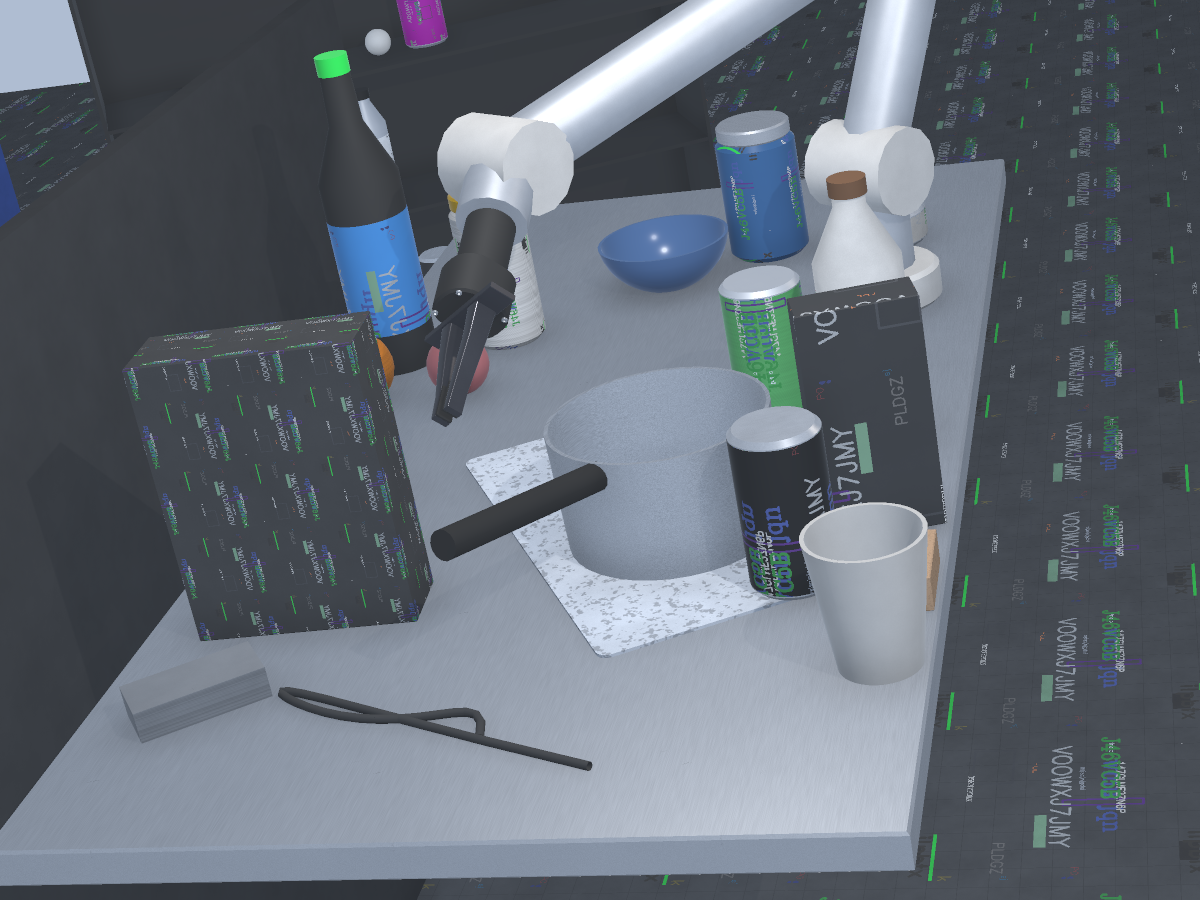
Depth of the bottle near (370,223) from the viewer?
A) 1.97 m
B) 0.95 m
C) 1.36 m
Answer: A
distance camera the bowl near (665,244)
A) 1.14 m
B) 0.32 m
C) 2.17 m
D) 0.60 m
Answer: C
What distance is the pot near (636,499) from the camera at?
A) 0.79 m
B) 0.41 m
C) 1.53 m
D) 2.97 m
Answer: C
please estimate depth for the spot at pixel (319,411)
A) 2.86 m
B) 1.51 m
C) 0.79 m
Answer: B
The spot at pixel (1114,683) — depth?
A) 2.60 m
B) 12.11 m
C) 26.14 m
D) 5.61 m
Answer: A
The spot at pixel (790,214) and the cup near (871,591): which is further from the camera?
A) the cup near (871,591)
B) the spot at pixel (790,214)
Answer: B
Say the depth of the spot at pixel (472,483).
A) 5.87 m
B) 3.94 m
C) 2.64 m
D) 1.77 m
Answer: D
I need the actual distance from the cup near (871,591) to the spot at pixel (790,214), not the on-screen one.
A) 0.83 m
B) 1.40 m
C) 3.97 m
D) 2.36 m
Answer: A
